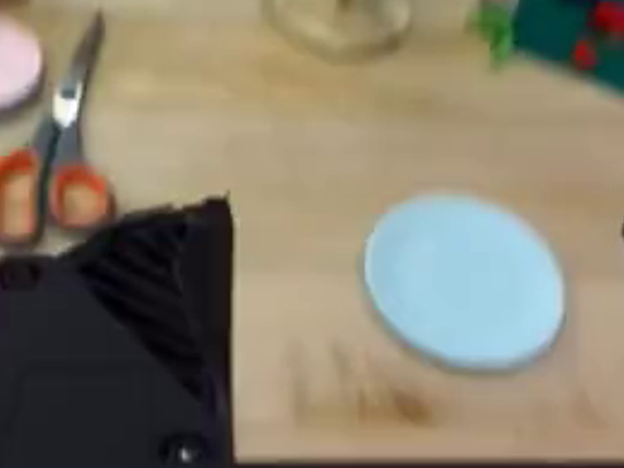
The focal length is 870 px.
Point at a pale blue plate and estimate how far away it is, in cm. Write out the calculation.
Location: (462, 270)
Endpoints: (366, 282), (562, 282)
Apparent size = 562 - 366 = 196 px
Real size ≈ 11.4 cm
Distance = focal length · real size / apparent size = 870 · 11.4 / 196 = 50.6 cm
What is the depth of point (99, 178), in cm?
52.4
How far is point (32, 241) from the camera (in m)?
0.50
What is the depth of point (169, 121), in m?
0.57
